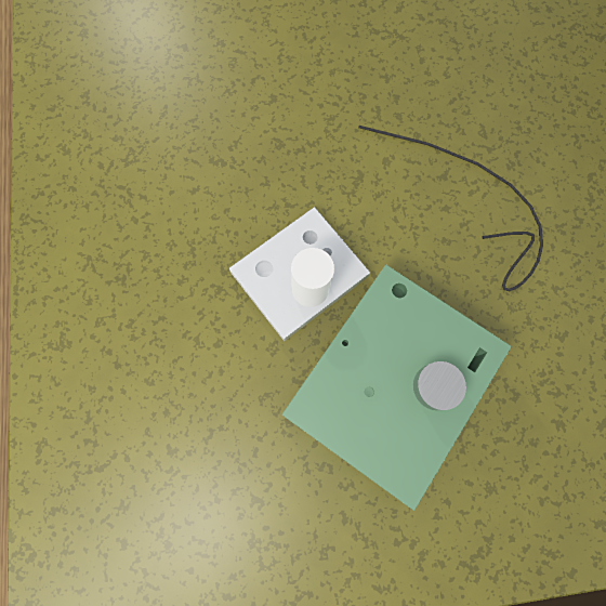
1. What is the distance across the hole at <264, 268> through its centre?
1.8 centimetres
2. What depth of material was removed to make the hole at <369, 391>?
0.4 centimetres
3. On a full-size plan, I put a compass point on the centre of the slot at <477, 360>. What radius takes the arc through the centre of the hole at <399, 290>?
9.4 centimetres
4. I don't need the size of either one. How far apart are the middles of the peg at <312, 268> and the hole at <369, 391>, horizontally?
11.5 centimetres
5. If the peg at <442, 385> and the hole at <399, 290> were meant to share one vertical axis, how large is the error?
9.3 centimetres
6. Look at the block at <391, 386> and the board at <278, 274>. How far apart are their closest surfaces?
0.9 centimetres
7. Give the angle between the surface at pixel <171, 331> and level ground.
0°
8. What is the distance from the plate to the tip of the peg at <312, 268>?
6.6 centimetres
